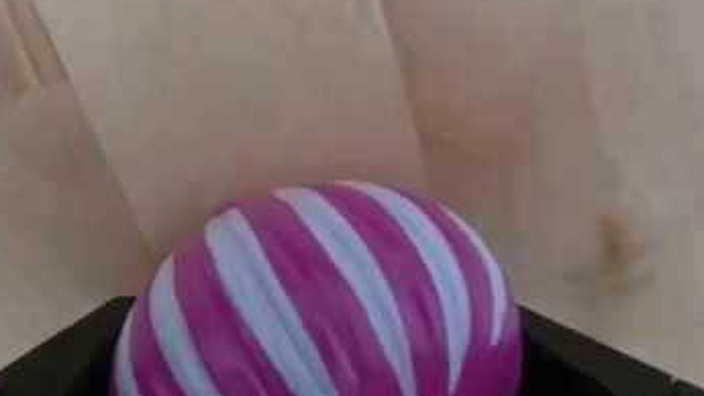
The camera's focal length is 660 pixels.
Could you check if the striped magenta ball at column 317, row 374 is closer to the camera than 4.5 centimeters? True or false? False.
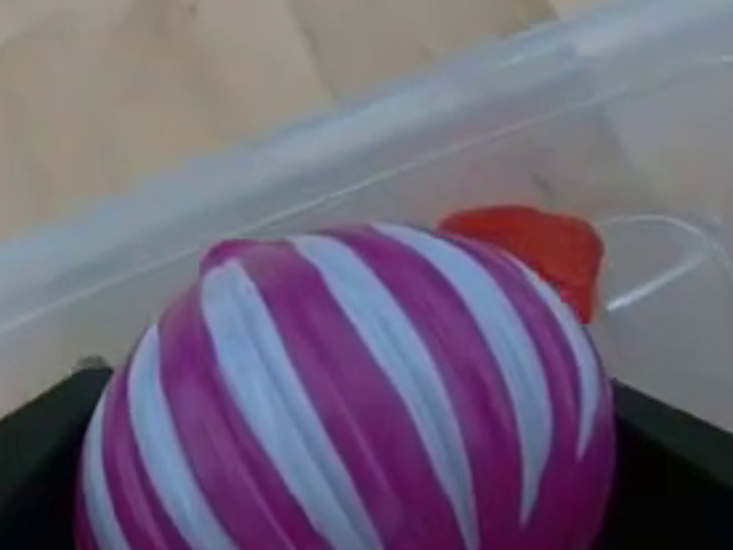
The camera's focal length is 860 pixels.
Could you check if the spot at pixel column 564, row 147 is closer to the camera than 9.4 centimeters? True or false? False.
